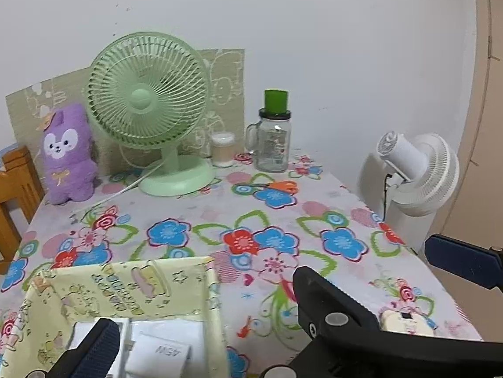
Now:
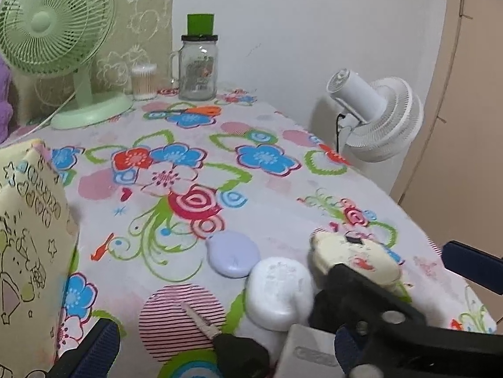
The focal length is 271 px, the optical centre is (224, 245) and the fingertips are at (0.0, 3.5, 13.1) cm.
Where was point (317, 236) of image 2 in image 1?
[384, 315]
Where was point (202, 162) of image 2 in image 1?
[298, 248]
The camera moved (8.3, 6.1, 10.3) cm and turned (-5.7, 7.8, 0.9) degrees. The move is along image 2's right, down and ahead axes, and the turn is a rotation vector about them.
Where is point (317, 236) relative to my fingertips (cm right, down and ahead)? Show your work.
In image 1: (384, 315)
Lens distortion: too large to triangulate
Estimated depth ≈ 21.7 cm
Right of the camera ≈ 7.8 cm
Down from the camera ≈ -0.8 cm
Offset = (right, down, depth) - fingertips = (7.8, -0.8, 21.7) - (0.0, 3.5, 13.1) = (7.8, -4.3, 8.6) cm
Between the fingers? no
